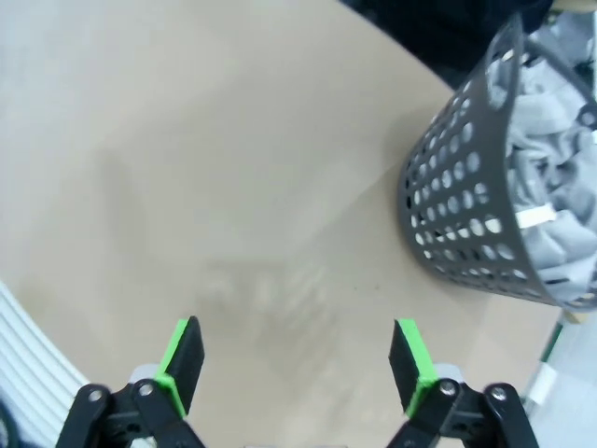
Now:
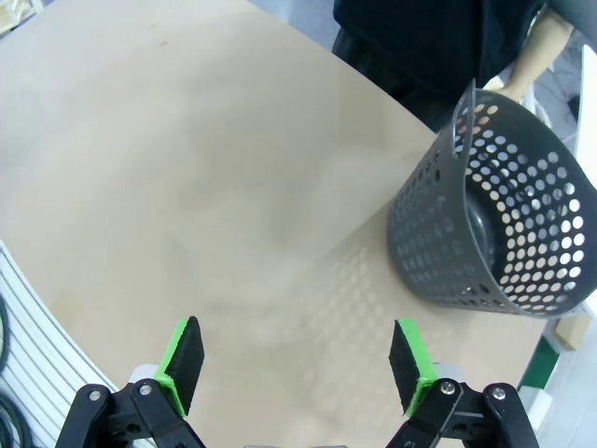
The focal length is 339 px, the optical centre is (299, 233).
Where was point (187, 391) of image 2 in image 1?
on the gripper
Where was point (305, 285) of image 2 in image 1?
[302, 261]
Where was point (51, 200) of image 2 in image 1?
[17, 174]
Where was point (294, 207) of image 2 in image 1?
[289, 170]
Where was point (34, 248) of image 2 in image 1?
[0, 229]
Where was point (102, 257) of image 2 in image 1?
[70, 235]
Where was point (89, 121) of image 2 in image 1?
[57, 84]
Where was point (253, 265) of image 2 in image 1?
[241, 239]
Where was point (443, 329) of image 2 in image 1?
[458, 310]
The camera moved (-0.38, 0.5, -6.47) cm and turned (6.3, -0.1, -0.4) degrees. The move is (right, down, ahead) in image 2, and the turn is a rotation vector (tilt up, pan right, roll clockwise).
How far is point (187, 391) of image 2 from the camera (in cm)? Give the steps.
Match in image 1: it moves with the camera, so can't triangulate
Depth by eye ≈ 10.4 cm
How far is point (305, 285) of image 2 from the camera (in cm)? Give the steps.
Match in image 1: (302, 261)
Lens distortion: small
Without the rotation = (302, 261) rotated by (-6.3, 0.1, 0.4) degrees = (302, 299)
Shift in y = 299 − 285 = 14 px
Pixels from centre = 299 − 233 = 66 px
Depth = (focal length × move down − pixels from centre × move ahead) ÷ shift = (339 × 0.5 − 66 × (-6.47)) ÷ 14 = (169.5 − (-427.02)) ÷ 14 = 596.52 ÷ 14 = 42.6 cm
